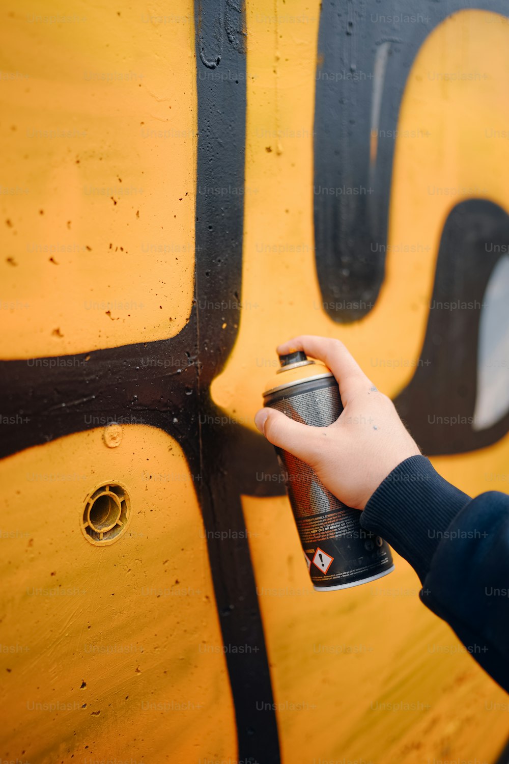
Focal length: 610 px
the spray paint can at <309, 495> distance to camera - 48 centimetres
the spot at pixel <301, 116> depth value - 62 centimetres
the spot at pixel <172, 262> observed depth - 53 centimetres
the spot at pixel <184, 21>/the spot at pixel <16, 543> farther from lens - the spot at pixel <184, 21>
